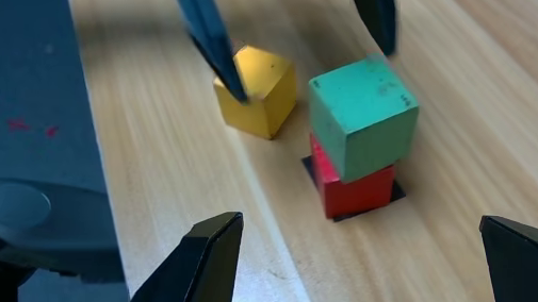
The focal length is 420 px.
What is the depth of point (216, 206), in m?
0.259
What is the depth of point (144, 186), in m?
0.268
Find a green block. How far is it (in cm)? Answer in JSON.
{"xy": [364, 112], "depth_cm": 19.3}
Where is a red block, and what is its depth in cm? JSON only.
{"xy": [369, 193], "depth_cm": 23.9}
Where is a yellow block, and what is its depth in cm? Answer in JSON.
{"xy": [270, 81], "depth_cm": 26.3}
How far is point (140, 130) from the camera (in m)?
0.295
